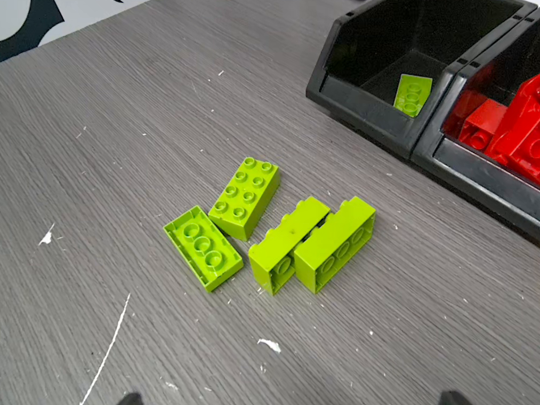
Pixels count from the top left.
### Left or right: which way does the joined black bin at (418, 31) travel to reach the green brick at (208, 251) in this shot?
Left.

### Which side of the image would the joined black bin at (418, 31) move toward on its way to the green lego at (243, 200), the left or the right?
Left.

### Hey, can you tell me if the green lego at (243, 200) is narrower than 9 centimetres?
Yes.

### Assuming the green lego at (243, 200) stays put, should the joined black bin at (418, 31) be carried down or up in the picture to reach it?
Down.

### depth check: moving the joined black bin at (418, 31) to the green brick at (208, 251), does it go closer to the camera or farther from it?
Closer.

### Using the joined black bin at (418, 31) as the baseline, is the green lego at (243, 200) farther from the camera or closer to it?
Closer.

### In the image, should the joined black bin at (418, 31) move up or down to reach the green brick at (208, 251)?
Down.

